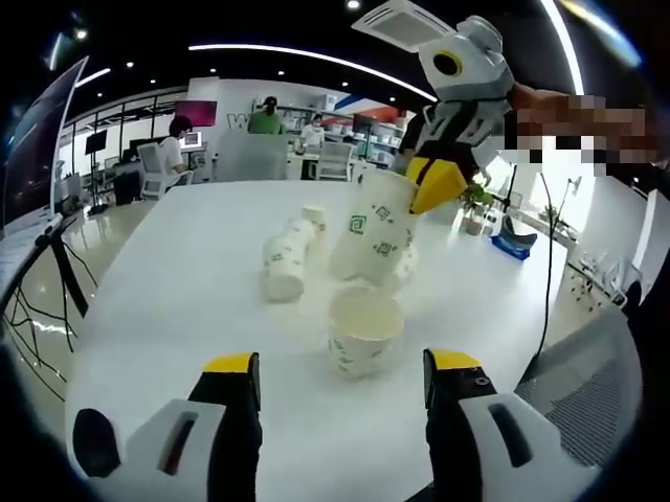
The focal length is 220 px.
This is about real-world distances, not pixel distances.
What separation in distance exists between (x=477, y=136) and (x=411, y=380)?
252 mm

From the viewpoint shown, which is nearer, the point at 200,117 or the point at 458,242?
the point at 458,242

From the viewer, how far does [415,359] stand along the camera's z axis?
0.792ft

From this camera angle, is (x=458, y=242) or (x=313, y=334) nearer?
(x=313, y=334)

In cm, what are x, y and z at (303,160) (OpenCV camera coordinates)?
(-51.1, -122.7, 277.3)

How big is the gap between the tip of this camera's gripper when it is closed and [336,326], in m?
0.068

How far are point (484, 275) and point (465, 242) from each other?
22.5 cm

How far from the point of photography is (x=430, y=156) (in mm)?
161

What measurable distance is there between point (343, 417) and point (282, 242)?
0.839ft

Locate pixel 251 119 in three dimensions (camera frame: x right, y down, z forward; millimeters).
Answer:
(-886, -1310, 1782)

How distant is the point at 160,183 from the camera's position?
132.3cm

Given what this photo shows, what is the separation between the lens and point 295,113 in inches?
163.27

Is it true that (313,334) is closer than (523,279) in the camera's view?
Yes

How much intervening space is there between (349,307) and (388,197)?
106 millimetres

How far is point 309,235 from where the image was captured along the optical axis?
0.398 m

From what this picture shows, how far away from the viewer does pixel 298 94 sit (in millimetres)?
3962

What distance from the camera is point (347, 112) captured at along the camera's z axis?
4.582 metres

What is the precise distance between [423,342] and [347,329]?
0.144 meters

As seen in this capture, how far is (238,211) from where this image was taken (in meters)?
0.610

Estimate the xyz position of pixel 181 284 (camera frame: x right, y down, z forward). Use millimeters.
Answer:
(-261, 55, 291)

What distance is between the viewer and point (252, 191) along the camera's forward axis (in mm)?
838

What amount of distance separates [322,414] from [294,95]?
5.305 meters

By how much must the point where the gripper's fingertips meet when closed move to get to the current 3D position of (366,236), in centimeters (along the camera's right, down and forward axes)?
(2.3, -6.2, 4.7)

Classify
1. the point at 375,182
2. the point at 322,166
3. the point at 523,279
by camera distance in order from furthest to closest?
the point at 322,166 > the point at 523,279 > the point at 375,182

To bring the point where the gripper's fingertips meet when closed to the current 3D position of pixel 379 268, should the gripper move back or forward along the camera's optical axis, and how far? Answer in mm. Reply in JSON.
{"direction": "forward", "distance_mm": 51}

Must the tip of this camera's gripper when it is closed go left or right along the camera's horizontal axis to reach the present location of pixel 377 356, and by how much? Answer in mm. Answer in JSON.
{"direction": "right", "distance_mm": 38}

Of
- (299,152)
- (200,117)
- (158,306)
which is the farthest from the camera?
(299,152)
